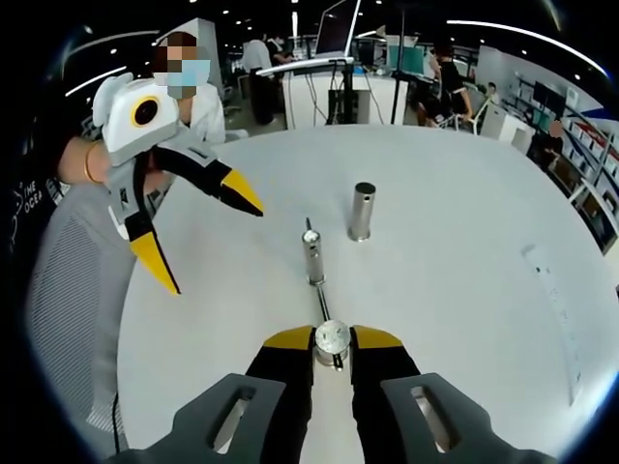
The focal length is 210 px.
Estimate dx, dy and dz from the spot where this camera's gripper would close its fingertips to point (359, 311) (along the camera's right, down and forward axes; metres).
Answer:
(0.029, 0.006, 0.047)

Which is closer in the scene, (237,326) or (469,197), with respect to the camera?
(237,326)

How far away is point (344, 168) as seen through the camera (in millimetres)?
323

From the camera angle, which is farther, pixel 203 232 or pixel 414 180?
pixel 414 180

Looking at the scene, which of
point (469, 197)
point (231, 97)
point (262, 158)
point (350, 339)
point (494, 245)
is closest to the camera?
point (350, 339)

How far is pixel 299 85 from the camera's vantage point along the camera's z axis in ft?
4.833

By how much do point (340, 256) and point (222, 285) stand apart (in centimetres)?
12.8

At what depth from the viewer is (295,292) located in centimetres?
18.7

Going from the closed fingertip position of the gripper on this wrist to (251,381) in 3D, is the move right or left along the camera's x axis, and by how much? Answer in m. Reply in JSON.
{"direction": "left", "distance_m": 0.028}

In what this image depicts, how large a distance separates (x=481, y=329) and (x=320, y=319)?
166 mm

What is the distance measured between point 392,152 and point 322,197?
0.199 meters

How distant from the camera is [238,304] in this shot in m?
0.178

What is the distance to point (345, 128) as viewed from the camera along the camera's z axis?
449 millimetres

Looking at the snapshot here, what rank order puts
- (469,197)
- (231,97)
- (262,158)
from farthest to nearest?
(231,97) > (262,158) > (469,197)

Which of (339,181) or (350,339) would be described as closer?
(350,339)

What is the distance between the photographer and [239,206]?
0.173 m

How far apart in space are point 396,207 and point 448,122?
2.266 metres

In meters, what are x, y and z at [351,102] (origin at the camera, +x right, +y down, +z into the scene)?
(0.116, -0.523, 0.677)

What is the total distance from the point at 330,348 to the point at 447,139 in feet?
1.902

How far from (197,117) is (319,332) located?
821mm

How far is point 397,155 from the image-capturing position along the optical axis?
358 mm

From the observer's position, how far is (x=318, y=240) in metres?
0.147

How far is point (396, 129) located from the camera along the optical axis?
45.7cm

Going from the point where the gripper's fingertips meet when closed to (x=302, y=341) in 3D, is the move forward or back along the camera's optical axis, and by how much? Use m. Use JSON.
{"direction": "back", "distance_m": 0.038}

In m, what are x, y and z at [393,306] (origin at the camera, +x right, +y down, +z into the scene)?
(0.066, 0.066, 0.173)

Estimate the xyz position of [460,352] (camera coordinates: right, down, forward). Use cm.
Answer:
(12.9, 10.8, 13.4)

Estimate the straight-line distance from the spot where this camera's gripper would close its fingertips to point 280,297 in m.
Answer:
0.072
